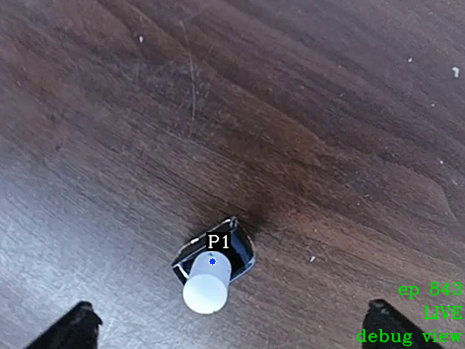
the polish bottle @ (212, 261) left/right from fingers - Left: 7 mm.
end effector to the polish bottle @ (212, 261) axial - 44 mm.
